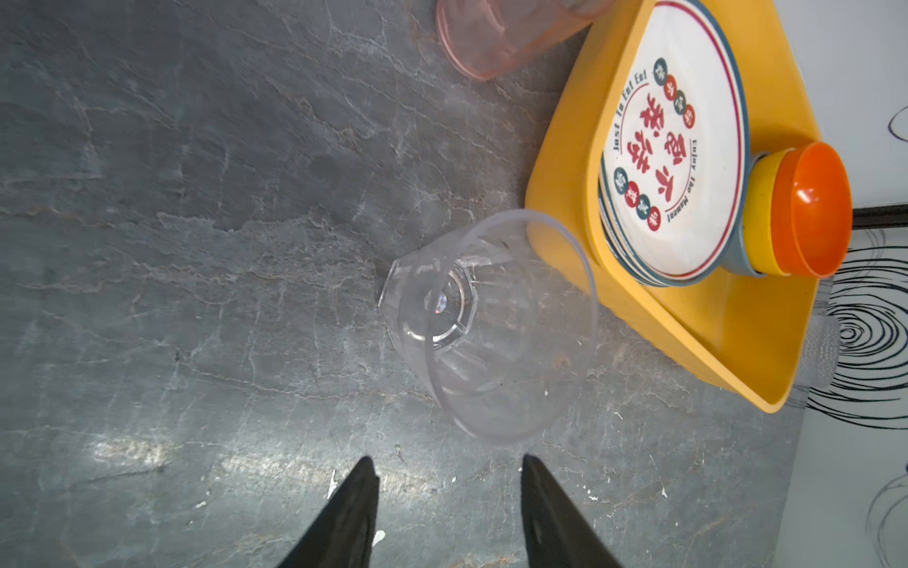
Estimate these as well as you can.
Between the orange bowl at [811, 190] and the image centre, which has the smaller pixel x-coordinate, the centre or the object?
The centre
If this photo were printed on thin paper, held up to a light and viewed from the back, on which side would the orange bowl at [811, 190] be: right or left?
Left
